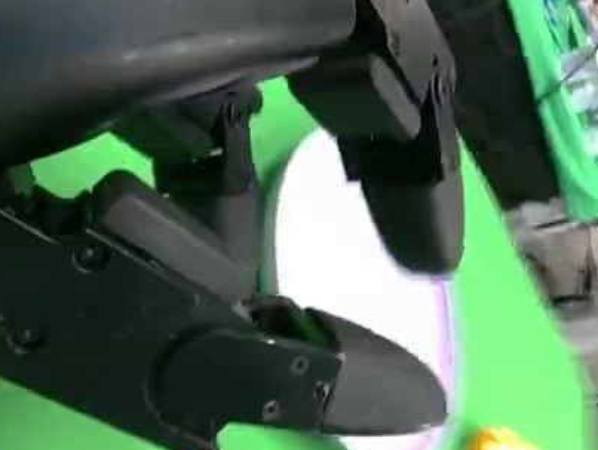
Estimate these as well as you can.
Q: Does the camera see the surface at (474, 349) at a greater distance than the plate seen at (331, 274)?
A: yes
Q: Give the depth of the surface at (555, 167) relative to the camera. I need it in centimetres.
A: 95.5 cm
